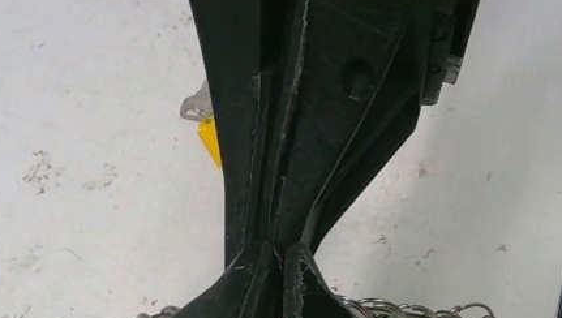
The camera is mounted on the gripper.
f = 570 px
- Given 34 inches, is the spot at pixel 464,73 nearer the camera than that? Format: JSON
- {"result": true}
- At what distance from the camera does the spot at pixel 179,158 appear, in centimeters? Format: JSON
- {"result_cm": 39.7}
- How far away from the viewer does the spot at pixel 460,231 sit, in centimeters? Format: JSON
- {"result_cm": 34.2}
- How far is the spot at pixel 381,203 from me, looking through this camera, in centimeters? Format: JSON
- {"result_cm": 35.9}
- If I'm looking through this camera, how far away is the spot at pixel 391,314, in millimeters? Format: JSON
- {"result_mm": 318}
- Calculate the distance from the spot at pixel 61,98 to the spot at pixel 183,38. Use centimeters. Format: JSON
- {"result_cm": 10.5}
